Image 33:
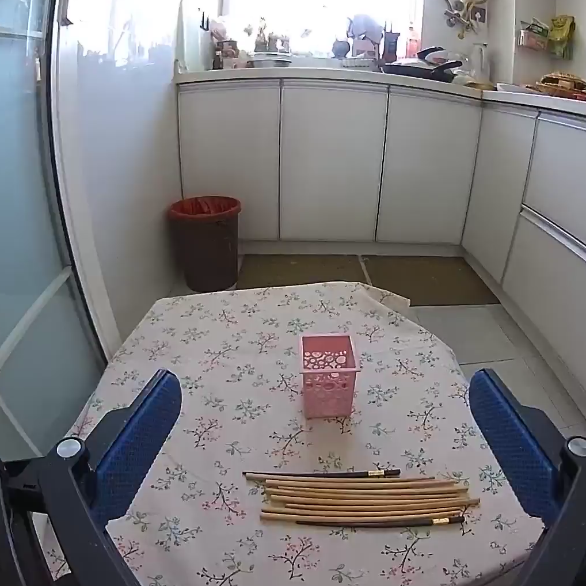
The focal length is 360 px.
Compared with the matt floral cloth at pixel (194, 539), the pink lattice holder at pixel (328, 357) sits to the right in the photo.
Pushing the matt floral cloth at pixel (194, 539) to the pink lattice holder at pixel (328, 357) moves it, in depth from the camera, farther
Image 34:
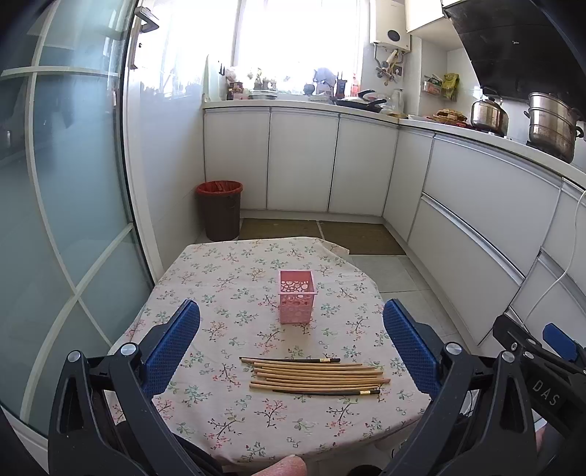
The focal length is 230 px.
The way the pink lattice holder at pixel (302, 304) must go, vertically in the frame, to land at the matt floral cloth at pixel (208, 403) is down.
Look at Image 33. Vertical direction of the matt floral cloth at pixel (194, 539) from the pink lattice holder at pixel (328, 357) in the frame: down
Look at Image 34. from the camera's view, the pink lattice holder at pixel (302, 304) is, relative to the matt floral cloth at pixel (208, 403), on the right.
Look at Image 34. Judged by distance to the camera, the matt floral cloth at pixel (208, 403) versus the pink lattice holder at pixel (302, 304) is closer.
